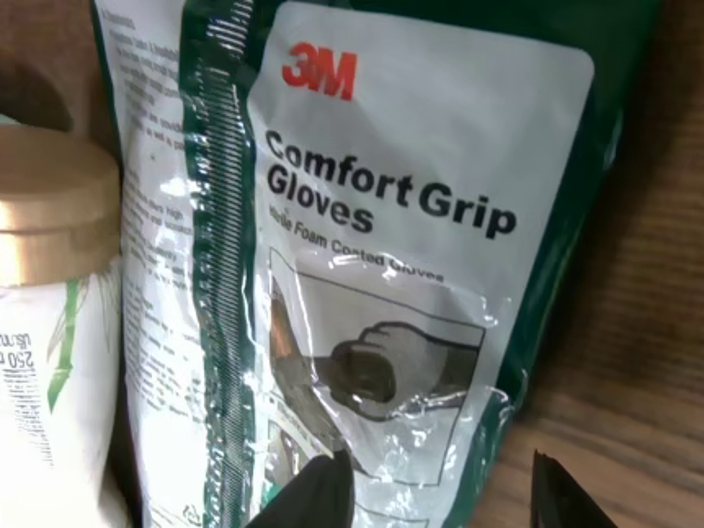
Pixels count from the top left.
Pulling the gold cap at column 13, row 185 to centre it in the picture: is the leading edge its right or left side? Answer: Right.
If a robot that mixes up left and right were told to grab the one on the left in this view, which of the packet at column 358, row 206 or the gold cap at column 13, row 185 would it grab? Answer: The packet.
